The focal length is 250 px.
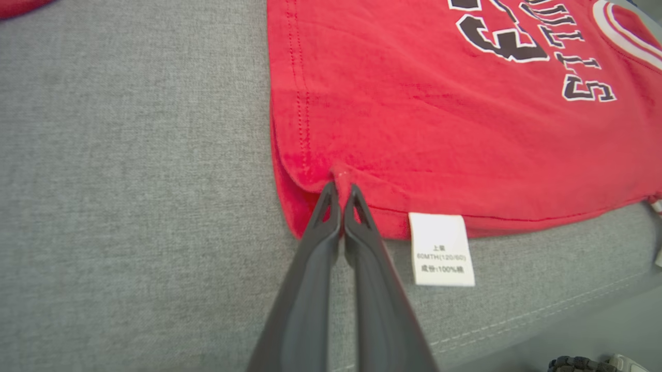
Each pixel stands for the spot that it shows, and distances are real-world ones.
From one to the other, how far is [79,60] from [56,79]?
14 millimetres

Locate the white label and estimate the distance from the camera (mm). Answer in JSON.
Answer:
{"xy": [441, 248], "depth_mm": 115}

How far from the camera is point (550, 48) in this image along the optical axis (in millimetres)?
204

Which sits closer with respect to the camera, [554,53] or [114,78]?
[114,78]

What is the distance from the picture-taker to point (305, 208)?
0.382ft

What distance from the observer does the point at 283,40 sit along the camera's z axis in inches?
5.55

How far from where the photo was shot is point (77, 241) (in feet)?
0.309

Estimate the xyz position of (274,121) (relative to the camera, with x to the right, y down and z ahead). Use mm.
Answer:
(-26, -28, 123)

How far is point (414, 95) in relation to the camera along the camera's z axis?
0.155 meters

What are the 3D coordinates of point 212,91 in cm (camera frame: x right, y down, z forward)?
(-5.9, -4.4, 12.6)

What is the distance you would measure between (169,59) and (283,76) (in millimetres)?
59

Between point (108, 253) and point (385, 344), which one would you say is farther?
point (108, 253)

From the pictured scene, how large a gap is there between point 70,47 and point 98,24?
0.065 feet

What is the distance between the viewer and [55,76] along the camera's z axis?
0.368 ft

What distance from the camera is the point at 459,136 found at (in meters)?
0.153

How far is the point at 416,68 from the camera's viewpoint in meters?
0.158

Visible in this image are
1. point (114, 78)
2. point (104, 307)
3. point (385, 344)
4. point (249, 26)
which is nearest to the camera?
point (385, 344)

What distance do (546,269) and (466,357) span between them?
7.4 centimetres
